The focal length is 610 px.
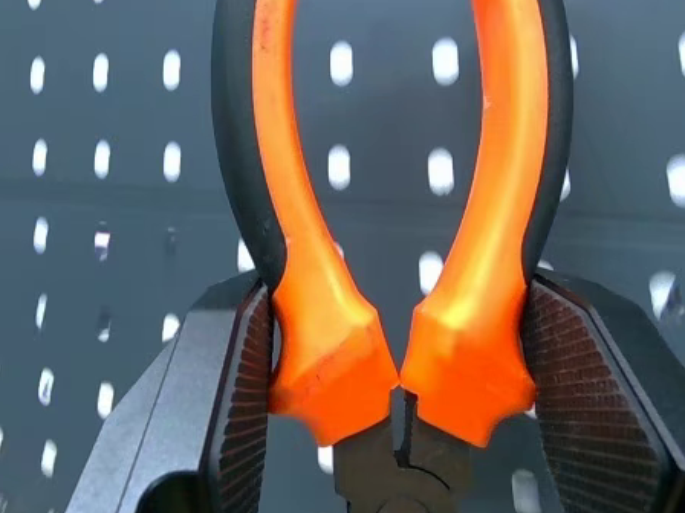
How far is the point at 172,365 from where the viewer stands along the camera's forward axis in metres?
0.070

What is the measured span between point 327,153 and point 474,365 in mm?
78

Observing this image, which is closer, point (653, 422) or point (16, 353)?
point (653, 422)

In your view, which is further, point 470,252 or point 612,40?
point 612,40

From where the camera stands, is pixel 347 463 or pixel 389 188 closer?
pixel 347 463

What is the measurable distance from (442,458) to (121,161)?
11.9cm

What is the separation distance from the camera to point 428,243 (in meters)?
0.143

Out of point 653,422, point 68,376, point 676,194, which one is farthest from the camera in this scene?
point 68,376

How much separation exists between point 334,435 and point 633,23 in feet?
0.351

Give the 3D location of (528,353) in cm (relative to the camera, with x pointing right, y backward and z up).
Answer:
(2.9, -9.3, -1.5)

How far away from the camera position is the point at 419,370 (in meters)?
0.086

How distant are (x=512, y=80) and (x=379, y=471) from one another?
60mm

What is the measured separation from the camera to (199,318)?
0.256 ft

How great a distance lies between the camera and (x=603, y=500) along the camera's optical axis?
0.071 meters

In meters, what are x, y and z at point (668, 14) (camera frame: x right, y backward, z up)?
(0.069, -0.125, 0.051)

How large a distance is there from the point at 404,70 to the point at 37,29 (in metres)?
0.108

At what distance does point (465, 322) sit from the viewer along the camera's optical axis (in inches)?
3.30

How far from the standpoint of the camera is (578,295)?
8.0cm

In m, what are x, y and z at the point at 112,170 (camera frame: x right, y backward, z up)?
(-0.063, -0.163, 0.024)

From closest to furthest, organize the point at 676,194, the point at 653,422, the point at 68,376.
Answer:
1. the point at 653,422
2. the point at 676,194
3. the point at 68,376

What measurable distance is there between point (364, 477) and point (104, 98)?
4.97 inches

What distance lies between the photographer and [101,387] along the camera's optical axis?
0.539ft

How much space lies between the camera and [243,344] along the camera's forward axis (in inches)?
2.92
